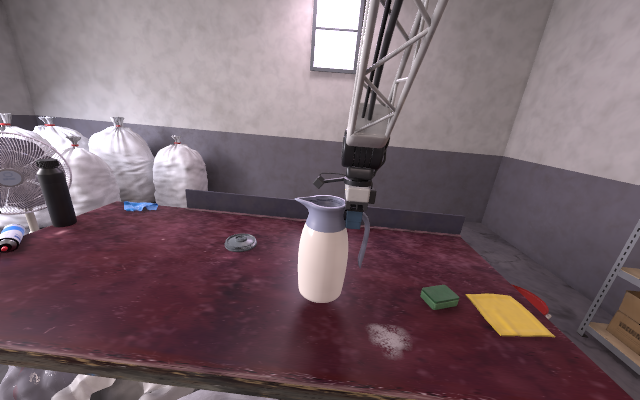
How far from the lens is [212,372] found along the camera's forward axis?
1.625ft

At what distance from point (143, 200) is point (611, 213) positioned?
15.136ft

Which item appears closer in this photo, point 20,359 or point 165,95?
point 20,359

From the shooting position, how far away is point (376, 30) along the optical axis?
107.20 inches

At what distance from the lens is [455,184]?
3.226m

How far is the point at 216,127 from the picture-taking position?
3187 millimetres

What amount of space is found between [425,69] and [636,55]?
1.597 metres

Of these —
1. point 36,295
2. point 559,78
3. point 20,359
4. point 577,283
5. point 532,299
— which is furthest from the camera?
point 559,78

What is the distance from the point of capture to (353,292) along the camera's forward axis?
0.762 metres

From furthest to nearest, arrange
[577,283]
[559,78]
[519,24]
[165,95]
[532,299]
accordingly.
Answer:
[165,95], [519,24], [559,78], [577,283], [532,299]

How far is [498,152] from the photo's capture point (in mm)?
3061

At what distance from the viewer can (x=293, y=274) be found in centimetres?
82.4

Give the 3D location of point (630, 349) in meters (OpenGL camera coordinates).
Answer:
(1.799, -0.866, -1.374)

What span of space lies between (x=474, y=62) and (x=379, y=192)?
1868 mm

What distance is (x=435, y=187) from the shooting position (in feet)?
10.683

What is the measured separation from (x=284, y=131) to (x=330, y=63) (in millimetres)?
990

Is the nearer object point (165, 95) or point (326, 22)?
point (326, 22)

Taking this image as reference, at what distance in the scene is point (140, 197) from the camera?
9.607ft

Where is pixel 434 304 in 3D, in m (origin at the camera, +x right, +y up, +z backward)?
(0.343, -0.313, -0.710)

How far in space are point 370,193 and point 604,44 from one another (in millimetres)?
2984

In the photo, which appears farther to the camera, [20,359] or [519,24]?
[519,24]

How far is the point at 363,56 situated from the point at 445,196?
3431mm

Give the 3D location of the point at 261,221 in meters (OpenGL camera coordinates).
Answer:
(-0.298, -0.110, -1.209)
